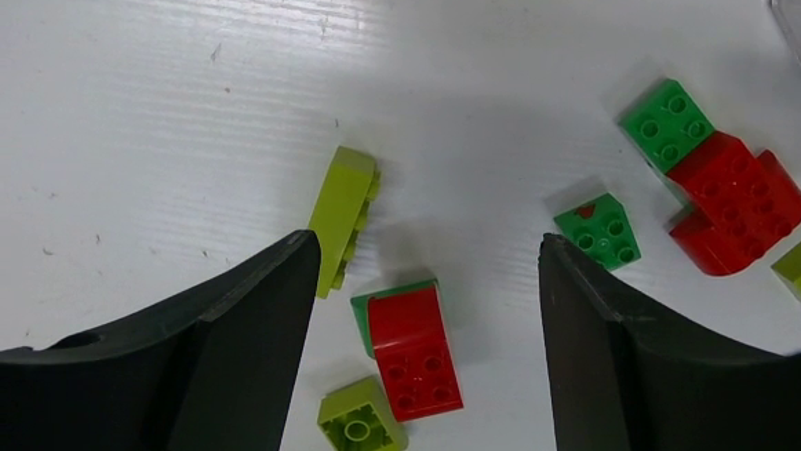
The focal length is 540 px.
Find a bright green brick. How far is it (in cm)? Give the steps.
Pixel: (666, 124)
Endpoints: (640, 147), (694, 102)
Size in pixels = √((694 - 640)² + (147 - 102)²) = 70 px
Actual size ≈ 3.2 cm
Distance from the camera = focal length · actual size / size in pixels = 540 · 3.2 / 70 = 24.7 cm
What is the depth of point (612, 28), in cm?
25.3
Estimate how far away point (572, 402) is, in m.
0.103
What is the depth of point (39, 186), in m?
0.256
